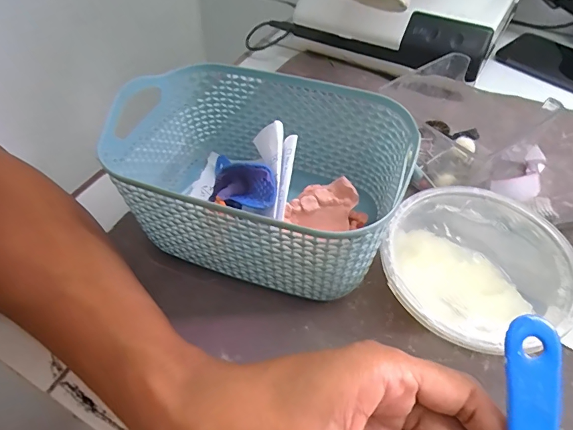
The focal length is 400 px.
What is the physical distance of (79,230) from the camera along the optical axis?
217mm

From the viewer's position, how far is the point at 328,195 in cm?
26.2

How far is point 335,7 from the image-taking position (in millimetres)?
381

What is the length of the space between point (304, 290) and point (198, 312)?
0.220 ft

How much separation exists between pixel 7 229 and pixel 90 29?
1.077ft

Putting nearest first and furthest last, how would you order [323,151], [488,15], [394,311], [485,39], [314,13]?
[394,311] < [323,151] < [485,39] < [314,13] < [488,15]

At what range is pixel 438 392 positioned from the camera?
164 mm

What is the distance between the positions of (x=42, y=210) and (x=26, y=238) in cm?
1.7

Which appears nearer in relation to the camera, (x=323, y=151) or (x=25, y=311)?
(x=25, y=311)

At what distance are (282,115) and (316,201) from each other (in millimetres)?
69

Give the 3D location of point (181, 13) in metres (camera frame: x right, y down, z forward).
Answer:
(-0.166, -0.318, 0.630)

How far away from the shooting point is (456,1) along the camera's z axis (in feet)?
1.39

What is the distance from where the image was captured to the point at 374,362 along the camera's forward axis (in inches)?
6.31

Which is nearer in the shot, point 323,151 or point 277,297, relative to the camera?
point 277,297

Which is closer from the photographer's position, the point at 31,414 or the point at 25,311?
the point at 25,311

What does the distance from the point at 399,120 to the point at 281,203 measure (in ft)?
0.29

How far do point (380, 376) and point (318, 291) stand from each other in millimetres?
75

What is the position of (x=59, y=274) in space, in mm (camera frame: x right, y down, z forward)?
(-112, 30, 197)

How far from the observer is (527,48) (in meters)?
0.46

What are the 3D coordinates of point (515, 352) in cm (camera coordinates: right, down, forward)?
(9.1, 5.5, 15.8)

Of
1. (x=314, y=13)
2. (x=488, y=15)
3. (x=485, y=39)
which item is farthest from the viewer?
(x=488, y=15)

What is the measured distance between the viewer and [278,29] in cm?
47.4

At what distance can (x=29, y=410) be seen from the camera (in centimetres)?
67.3
